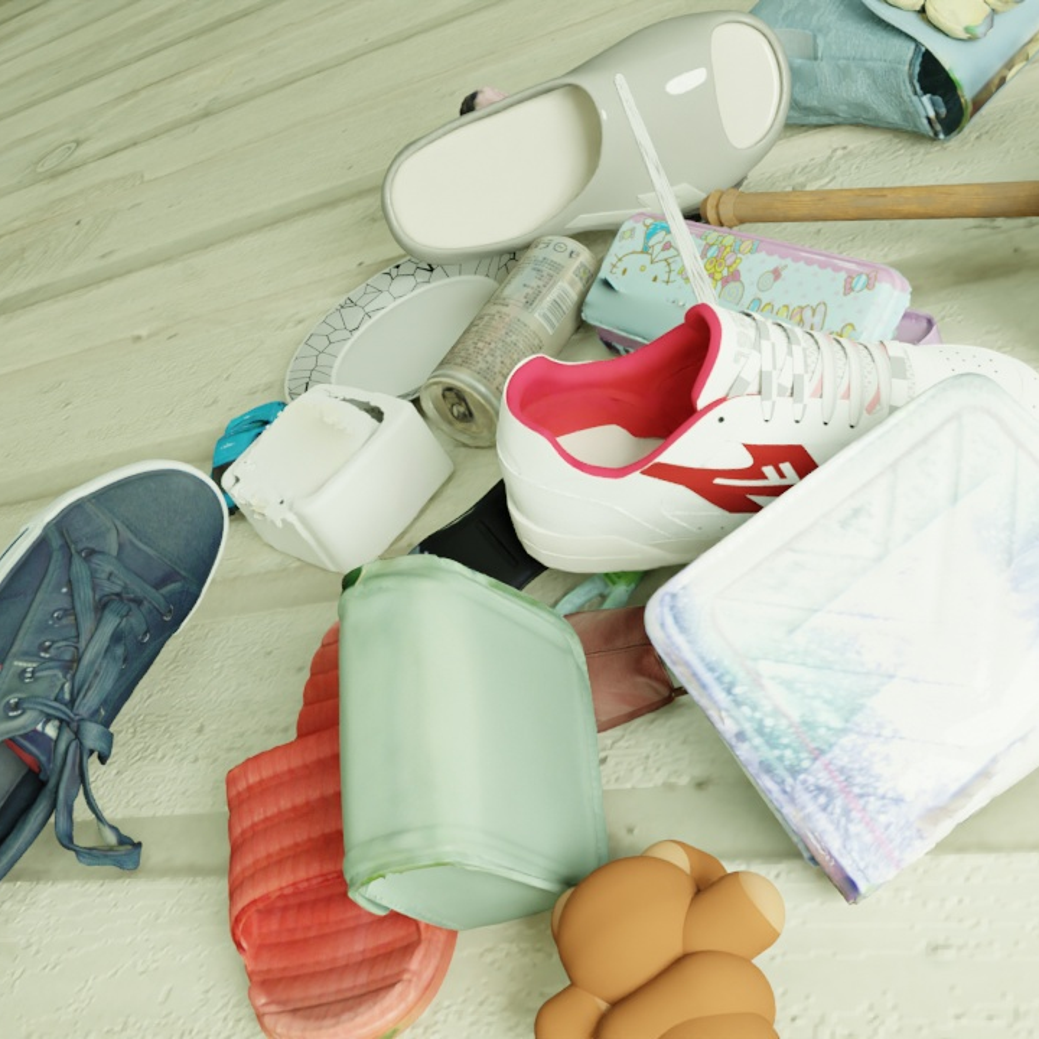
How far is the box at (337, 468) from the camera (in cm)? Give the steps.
Edges: (407, 401), (271, 547)
Actual span across the line of sight ≈ 11.3 cm
Span in the image = √((407 − 271)² + (547 − 401)²) = 200 px
Focal length ≈ 1320 px
Distance from the camera = focal length × actual span ÷ span in the image = 1320 × 11.3 ÷ 200 = 74.6 cm
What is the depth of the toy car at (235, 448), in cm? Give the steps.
Edges: (278, 400), (228, 508)
Actual span across the line of sight ≈ 7.7 cm
Span in the image = √((278 − 228)² + (508 − 400)²) = 119 px
Distance from the camera = focal length × actual span ÷ span in the image = 1320 × 7.7 ÷ 119 = 85.4 cm
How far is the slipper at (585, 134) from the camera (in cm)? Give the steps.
Edges: (402, 248), (787, 59)
Actual span across the line of sight ≈ 25.7 cm
Span in the image = √((787 − 402)² + (248 − 59)²) = 429 px
Distance from the camera = focal length × actual span ÷ span in the image = 1320 × 25.7 ÷ 429 = 79.1 cm
